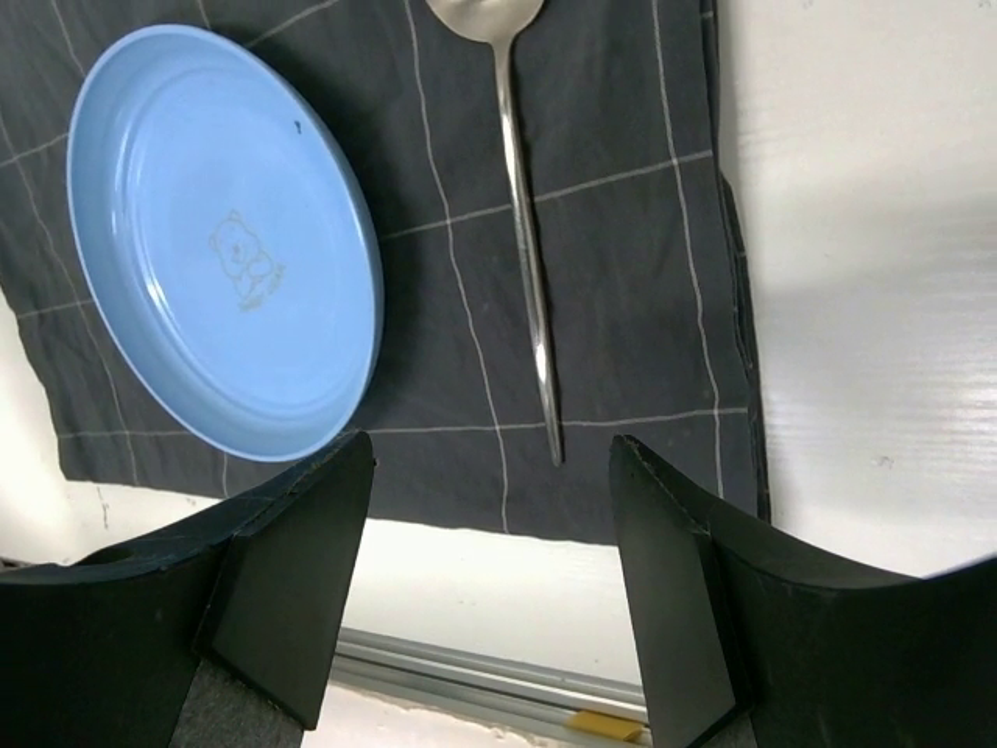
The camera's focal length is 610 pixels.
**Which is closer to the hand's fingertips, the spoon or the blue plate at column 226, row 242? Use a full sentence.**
From the fingertips, the nearer of the spoon and the blue plate is the spoon.

